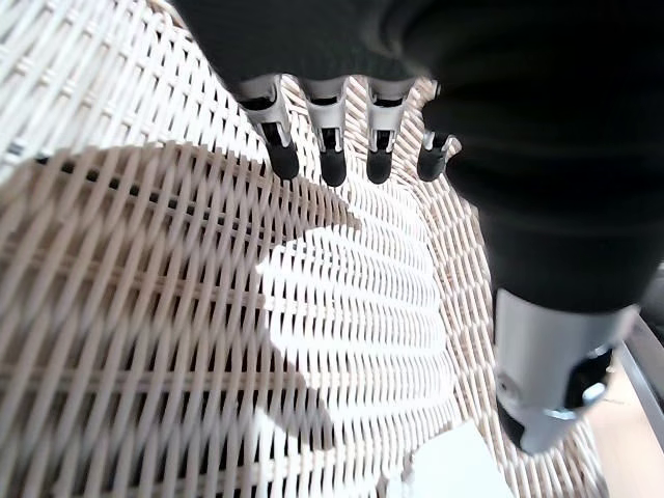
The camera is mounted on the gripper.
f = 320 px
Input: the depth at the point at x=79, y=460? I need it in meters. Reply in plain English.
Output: Seen from the camera, the point at x=79, y=460 lies at a depth of 0.087 m.
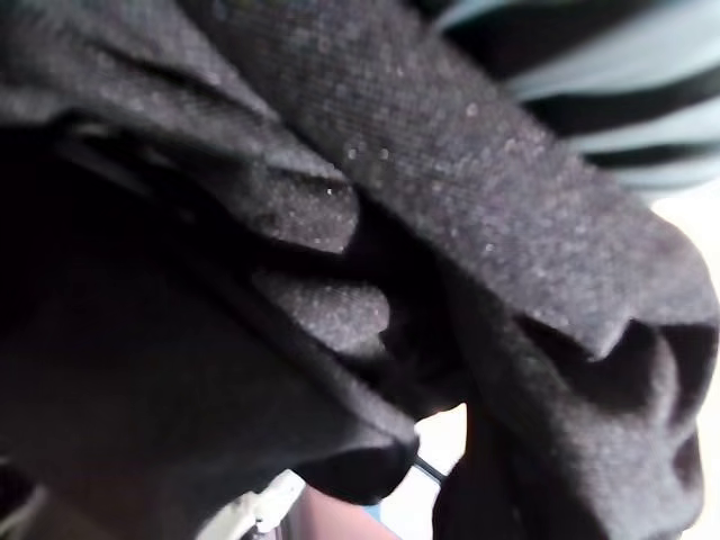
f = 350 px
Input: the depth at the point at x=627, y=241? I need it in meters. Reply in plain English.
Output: Seen from the camera, the point at x=627, y=241 lies at a depth of 0.056 m.
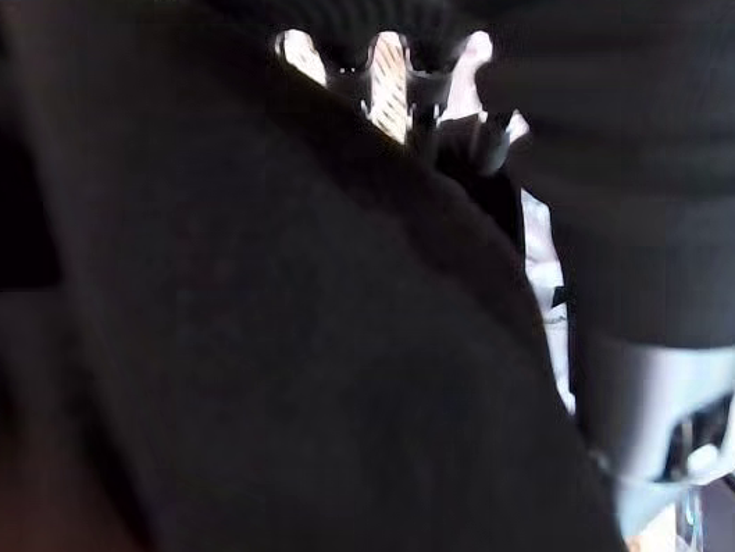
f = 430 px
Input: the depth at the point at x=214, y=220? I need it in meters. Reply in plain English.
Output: Seen from the camera, the point at x=214, y=220 lies at a depth of 0.068 m.
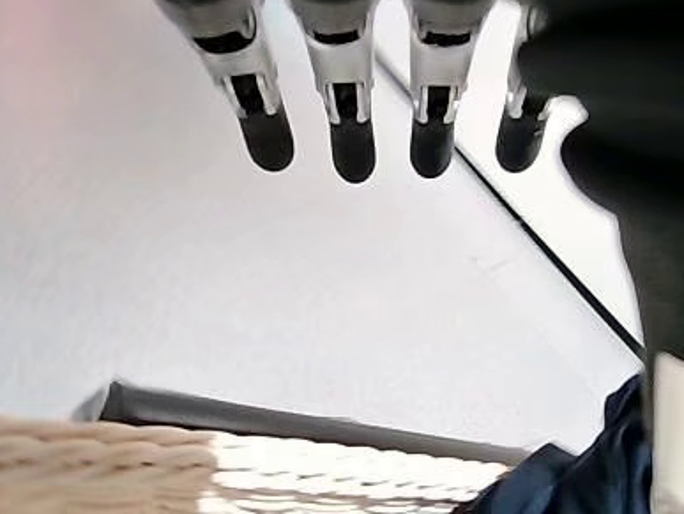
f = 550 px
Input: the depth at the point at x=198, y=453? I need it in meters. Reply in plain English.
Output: Seen from the camera, the point at x=198, y=453 lies at a depth of 0.192 m.
